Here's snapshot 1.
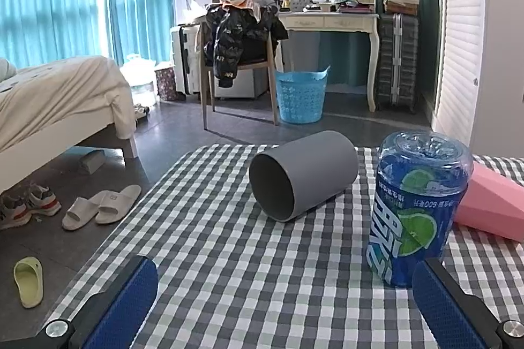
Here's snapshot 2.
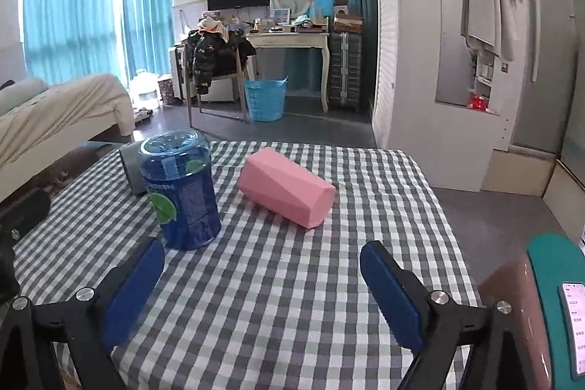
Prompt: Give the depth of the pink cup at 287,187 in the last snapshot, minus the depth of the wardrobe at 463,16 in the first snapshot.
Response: -98.5 centimetres

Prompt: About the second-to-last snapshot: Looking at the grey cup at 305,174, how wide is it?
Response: about 6.7 centimetres

